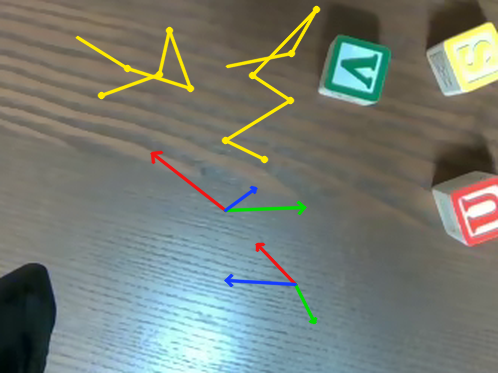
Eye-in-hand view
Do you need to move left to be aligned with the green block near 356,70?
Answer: No.
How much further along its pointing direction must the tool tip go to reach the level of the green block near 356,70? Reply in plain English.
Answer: The green block near 356,70 is 0.172 m ahead.
